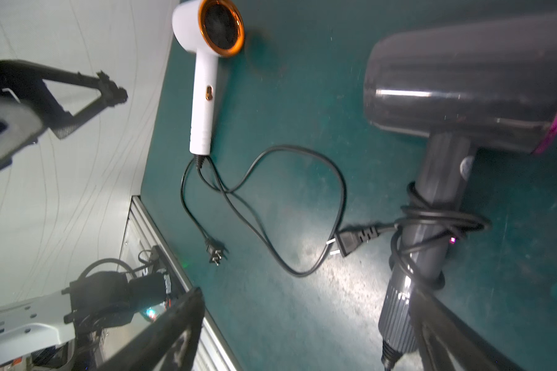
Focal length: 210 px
**Which ways, and how much each, should the gripper shift so its fingertips land on the grey hair dryer @ (466, 80)?**
The move is 10.1 cm right, 8.2 cm up and 8.3 cm forward.

